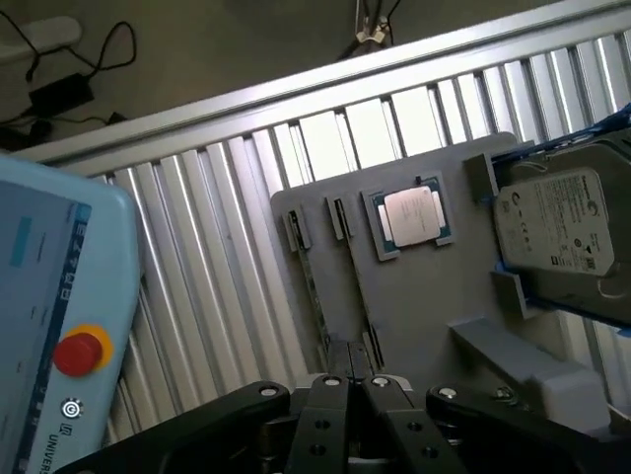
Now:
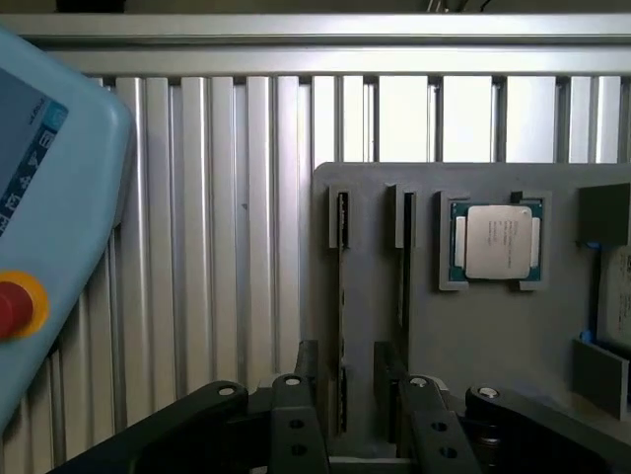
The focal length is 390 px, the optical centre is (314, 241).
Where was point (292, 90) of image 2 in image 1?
[240, 146]
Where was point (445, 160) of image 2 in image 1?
[362, 167]
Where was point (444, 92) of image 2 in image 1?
[348, 118]
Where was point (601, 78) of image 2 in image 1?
[459, 77]
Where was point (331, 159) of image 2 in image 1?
[281, 188]
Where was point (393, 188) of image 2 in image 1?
[326, 198]
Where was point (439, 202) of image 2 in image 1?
[363, 199]
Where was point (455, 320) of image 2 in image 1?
[400, 279]
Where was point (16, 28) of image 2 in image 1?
[34, 157]
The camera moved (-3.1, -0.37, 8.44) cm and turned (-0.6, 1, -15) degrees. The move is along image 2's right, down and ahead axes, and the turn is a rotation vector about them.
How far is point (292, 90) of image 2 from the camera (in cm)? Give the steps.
In image 1: (240, 146)
Lens distortion: small
With the camera's turn undone = (240, 146) rotated by (0.6, -1, 15) degrees = (261, 125)
Shift in y = 125 - 90 = 35 px
Pixels from centre = 125 - 241 = -116 px
Depth = (focal length * move down - pixels from centre * move ahead) / shift = (390 * (-0.37) - (-116) * 8.44) / 35 = (-144.3 - (-979.04)) / 35 = 834.74 / 35 = 23.8 cm
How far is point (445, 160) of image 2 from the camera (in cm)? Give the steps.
In image 1: (362, 167)
Lens distortion: small
With the camera's turn undone = (362, 167) rotated by (0.6, -1, 15) degrees = (373, 177)
Shift in x = 373 - 445 = -72 px
Pixels from centre = 373 - 314 = 59 px
Depth = (focal length * move right - pixels from centre * move ahead) / shift = (390 * (-3.1) - 59 * 8.44) / (-72) = (-1209 - 497.96) / (-72) = -1706.96 / (-72) = 23.7 cm
